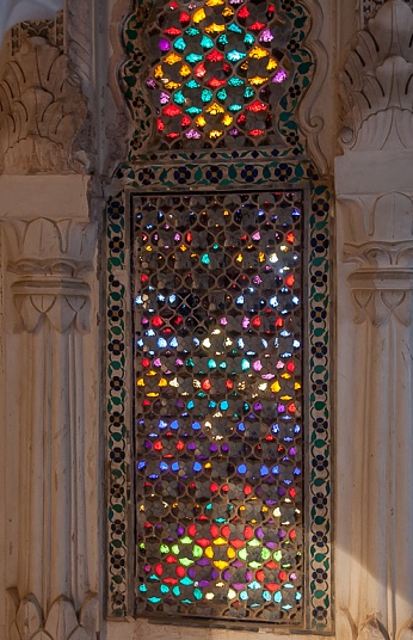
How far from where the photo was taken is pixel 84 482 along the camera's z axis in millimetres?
3577

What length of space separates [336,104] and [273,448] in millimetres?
1304

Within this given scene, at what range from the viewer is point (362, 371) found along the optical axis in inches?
132

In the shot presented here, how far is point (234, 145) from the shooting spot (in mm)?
3506

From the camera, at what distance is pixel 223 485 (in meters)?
3.53

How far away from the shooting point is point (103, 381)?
3.61 m

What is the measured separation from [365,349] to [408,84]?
95 cm

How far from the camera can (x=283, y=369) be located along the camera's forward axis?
3.49 m

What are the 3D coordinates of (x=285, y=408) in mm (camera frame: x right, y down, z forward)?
(301, 337, 3486)

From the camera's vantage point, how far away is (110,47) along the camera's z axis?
3.53m

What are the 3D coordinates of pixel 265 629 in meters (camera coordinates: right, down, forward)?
(0.23, 1.18, 3.51)

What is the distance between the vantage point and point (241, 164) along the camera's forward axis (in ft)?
11.5

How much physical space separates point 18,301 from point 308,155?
4.02 feet

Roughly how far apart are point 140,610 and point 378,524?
102cm

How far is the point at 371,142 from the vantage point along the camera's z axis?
10.7ft

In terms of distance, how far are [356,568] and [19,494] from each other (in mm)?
1311

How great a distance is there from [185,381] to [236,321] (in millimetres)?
306

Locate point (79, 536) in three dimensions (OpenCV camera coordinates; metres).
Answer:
(-0.49, 0.84, 3.55)
